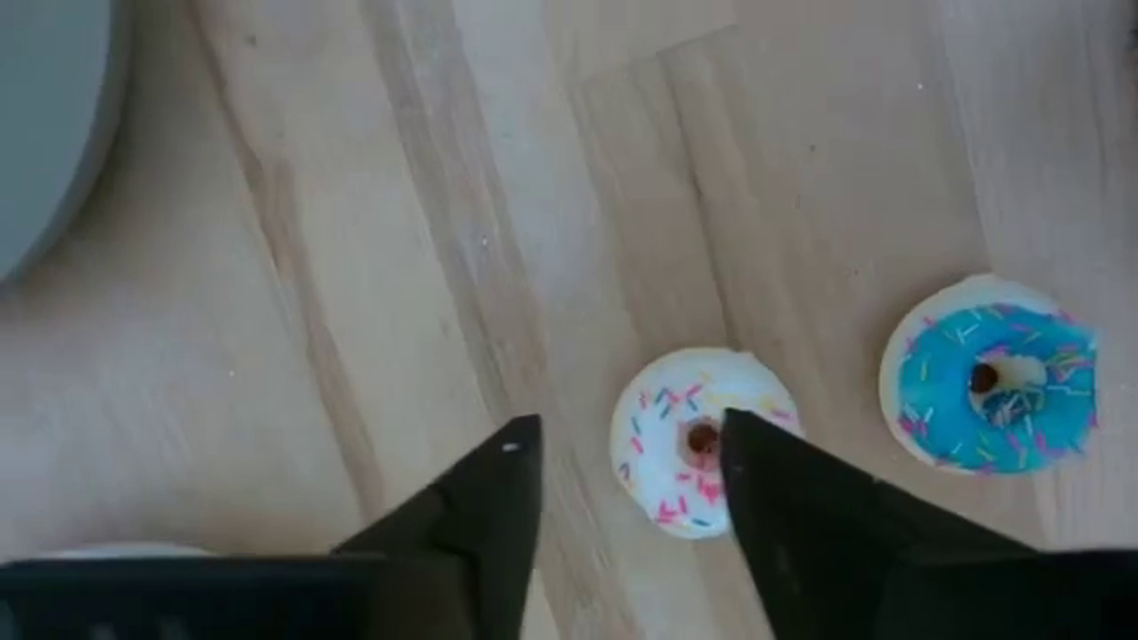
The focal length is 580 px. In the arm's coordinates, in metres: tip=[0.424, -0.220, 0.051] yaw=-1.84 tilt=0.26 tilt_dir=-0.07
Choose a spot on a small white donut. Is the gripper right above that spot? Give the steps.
Small white donut: at (697, 383)
Where the gripper would land: (620, 375)
Error right in the picture ≈ 0.020 m
Error up in the picture ≈ 0.000 m
Picture right, in the arm's axes = (cos(yaw), sin(yaw)) = (cos(-1.84), sin(-1.84)) = (-0.266, -0.964)
Picture up, in the arm's axes = (-sin(yaw), cos(yaw)) = (0.964, -0.266)
Move = error right × picture right + error up × picture up = 0.020 × (-0.266, -0.964) + 0.000 × (0.964, -0.266) = (-0.005, -0.019) m
Target = tip + move = (0.424, -0.220) + (-0.005, -0.019) = (0.419, -0.239) m
Length of the move = √((-0.005)² + (-0.019)²) = 0.01965 m
Lined up (within 0.02 m)? 0.01965 < 0.02, so yes
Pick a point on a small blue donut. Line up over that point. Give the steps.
Small blue donut: at (1001, 429)
Where the gripper would land: (620, 375)
Error right in the picture ≈ 0.091 m
Error up in the picture ≈ -0.009 m
Picture right, in the arm's axes = (cos(yaw), sin(yaw)) = (cos(-1.84), sin(-1.84)) = (-0.266, -0.964)
Picture up, in the arm's axes = (-sin(yaw), cos(yaw)) = (0.964, -0.266)
Move = error right × picture right + error up × picture up = 0.091 × (-0.266, -0.964) + (-0.009) × (0.964, -0.266) = (-0.033, -0.085) m
Target = tip + move = (0.424, -0.220) + (-0.033, -0.085) = (0.391, -0.305) m
Length of the move = √((-0.033)² + (-0.085)²) = 0.091 m
Lined up already (within 0.02 m)? 0.091 ≥ 0.02, so no
